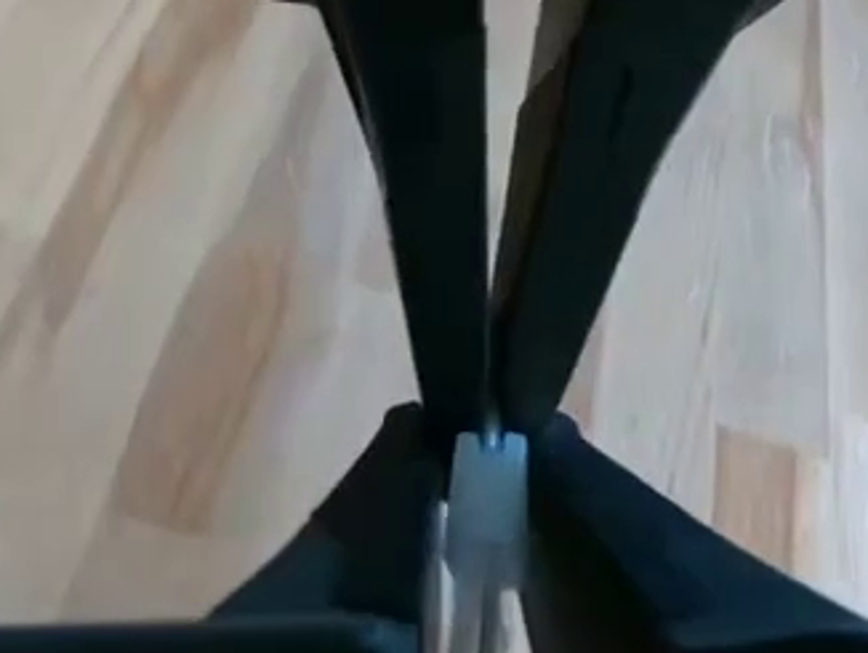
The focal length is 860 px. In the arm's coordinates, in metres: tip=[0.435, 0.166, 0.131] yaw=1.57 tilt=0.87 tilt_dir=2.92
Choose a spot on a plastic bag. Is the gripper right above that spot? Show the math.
Plastic bag: pixel (480, 513)
Spot straight below the gripper: (481, 444)
Offset right in the picture ~ -0.005 m
Offset up in the picture ~ -0.012 m
Picture right, in the arm's axes = (cos(yaw), sin(yaw)) = (cos(1.57), sin(1.57)) = (0.001, 1.000)
Picture up, in the arm's axes = (-sin(yaw), cos(yaw)) = (-1.000, 0.001)
Move = offset right * picture right + offset up * picture up = -0.005 * (0.001, 1.000) + (-0.012) * (-1.000, 0.001) = (0.012, -0.005) m
New position = tip + move = (0.435, 0.166) + (0.012, -0.005) = (0.447, 0.161) m
Length of the move = sqrt(0.012**2 + (-0.005)**2) = 0.013 m
Lined up (within 0.02 m)? 0.013 < 0.02, so yes
